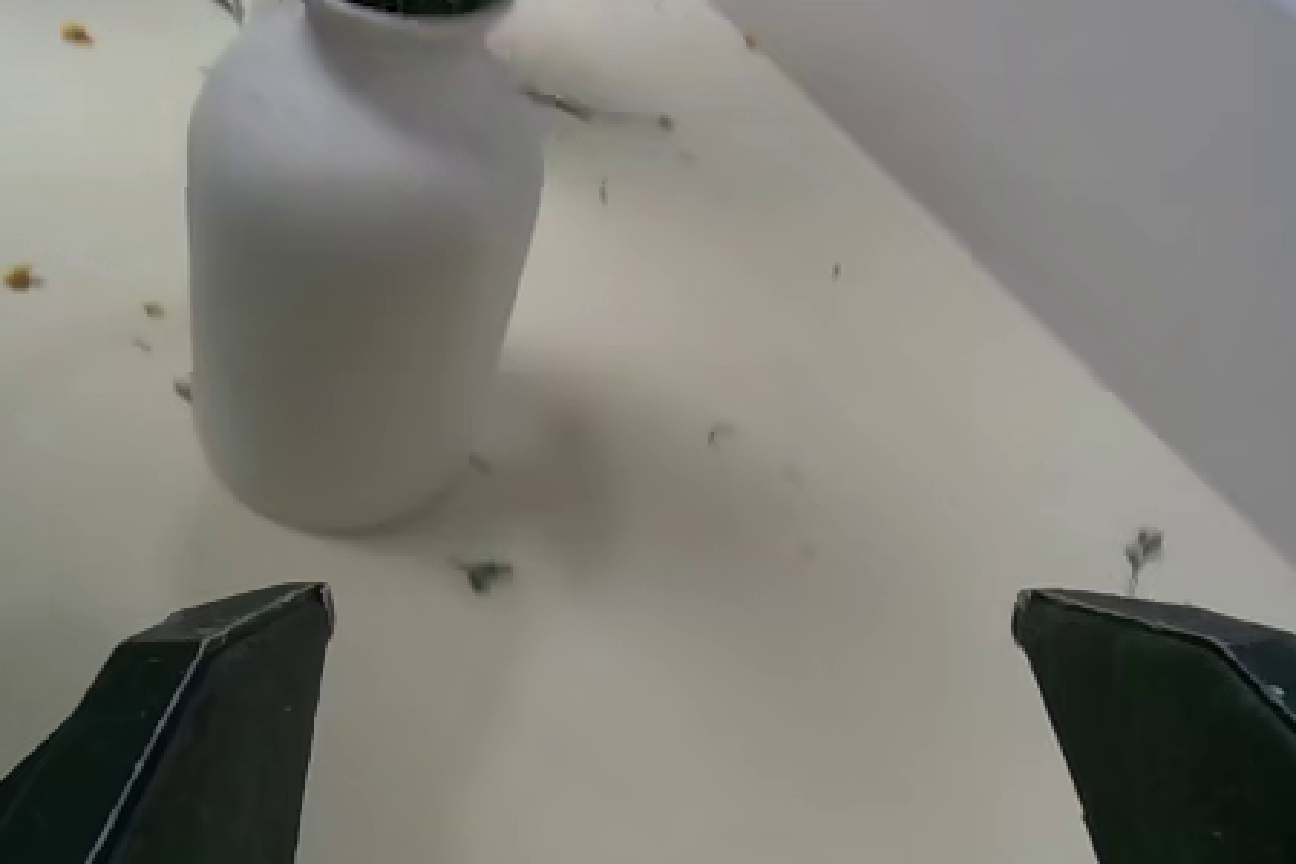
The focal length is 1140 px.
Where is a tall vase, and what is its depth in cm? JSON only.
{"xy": [361, 148], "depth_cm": 22.5}
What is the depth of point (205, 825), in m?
0.071
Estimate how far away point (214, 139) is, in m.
0.237
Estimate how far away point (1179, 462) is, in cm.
44.3
